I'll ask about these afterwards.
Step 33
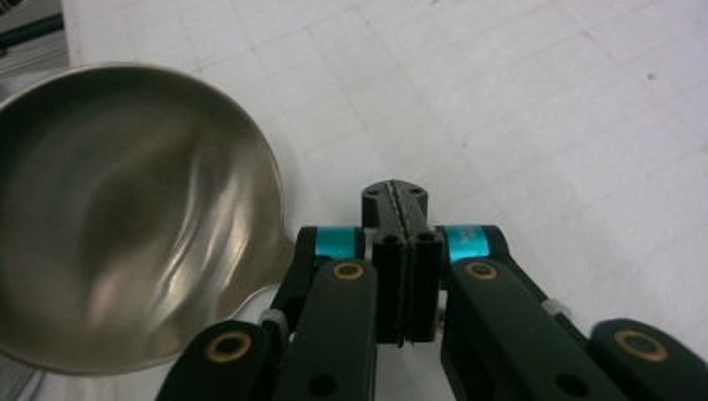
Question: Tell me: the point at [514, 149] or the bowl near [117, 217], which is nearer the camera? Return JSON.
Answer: {"result": "bowl near [117, 217]"}

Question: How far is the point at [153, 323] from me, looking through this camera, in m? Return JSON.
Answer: {"result_m": 0.091}

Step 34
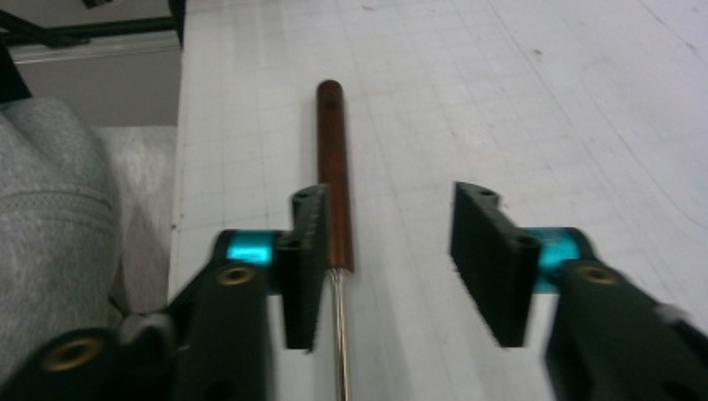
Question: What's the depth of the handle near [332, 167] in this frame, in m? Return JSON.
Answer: {"result_m": 0.200}

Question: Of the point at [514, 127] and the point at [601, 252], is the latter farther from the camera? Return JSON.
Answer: {"result": false}

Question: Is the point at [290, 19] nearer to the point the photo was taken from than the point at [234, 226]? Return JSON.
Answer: {"result": false}

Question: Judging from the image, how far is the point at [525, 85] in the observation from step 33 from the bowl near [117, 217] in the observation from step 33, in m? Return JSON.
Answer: {"result_m": 0.137}

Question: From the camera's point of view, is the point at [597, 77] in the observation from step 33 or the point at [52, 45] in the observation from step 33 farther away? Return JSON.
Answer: {"result": "point at [52, 45] in the observation from step 33"}

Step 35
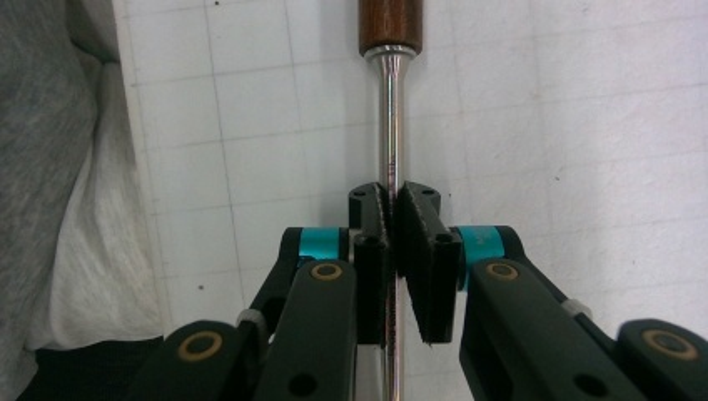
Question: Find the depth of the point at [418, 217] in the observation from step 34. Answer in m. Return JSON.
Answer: {"result_m": 0.195}

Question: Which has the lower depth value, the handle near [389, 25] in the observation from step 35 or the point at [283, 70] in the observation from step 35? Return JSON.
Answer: {"result": "handle near [389, 25] in the observation from step 35"}

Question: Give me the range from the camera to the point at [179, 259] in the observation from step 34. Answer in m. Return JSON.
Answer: {"result_m": 0.183}

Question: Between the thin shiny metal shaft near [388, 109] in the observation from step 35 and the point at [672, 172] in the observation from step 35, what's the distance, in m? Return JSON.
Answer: {"result_m": 0.088}

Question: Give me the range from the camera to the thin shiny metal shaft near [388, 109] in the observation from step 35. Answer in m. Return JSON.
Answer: {"result_m": 0.100}

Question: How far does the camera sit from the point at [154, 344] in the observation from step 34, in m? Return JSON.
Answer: {"result_m": 0.061}

